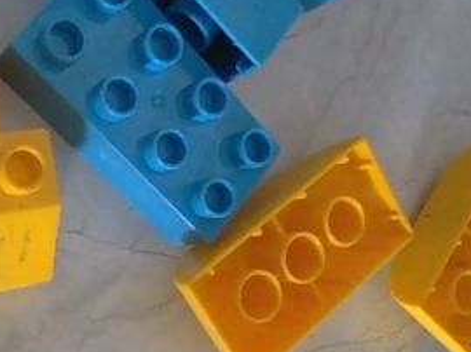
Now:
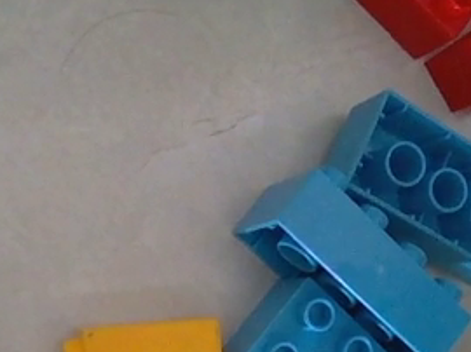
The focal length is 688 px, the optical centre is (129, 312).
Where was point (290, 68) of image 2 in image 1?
out of view
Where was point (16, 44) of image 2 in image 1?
out of view
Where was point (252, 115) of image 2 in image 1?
out of view
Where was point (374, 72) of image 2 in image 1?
out of view
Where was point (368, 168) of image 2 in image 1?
out of view
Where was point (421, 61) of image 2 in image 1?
out of view
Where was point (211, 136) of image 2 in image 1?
out of view
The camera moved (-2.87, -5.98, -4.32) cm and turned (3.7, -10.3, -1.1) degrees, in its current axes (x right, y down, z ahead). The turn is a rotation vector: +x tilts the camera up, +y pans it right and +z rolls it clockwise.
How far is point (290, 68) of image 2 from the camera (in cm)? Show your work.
In image 1: out of view, so can't triangulate
Depth by eye ≈ 21.3 cm
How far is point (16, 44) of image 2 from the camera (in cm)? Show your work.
In image 1: out of view, so can't triangulate
Depth by eye ≈ 19.4 cm
